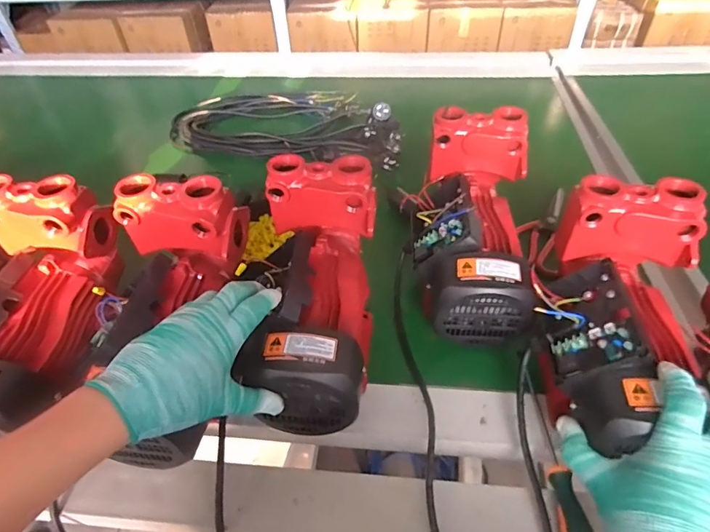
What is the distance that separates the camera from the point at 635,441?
36.0 centimetres

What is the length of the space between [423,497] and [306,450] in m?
0.771

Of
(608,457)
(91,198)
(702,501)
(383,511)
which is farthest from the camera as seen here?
(91,198)

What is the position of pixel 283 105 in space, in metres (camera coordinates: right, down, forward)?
(-0.159, -0.356, 0.994)

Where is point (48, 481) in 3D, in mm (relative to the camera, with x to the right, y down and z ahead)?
(-208, 146, 303)

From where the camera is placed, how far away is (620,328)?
16.07 inches

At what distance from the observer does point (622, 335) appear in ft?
1.320

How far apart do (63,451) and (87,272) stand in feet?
0.943

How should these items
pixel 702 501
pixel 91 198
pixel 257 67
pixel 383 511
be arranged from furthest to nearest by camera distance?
pixel 257 67 > pixel 91 198 > pixel 383 511 > pixel 702 501

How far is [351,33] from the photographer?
2.553 metres

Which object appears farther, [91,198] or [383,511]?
[91,198]

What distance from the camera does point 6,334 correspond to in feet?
1.482

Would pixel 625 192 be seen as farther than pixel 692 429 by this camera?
Yes

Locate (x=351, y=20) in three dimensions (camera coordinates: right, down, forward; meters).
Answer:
(-0.021, -1.384, 2.523)

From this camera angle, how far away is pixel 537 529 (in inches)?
16.38

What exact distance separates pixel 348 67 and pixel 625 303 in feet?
3.038

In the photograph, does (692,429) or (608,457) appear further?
(608,457)

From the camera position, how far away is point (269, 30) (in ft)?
8.394

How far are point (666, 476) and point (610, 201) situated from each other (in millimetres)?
244

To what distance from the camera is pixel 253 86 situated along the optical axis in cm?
113.8

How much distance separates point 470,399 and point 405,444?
9.1 cm

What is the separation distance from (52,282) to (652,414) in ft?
1.979

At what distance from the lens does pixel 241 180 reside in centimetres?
87.0
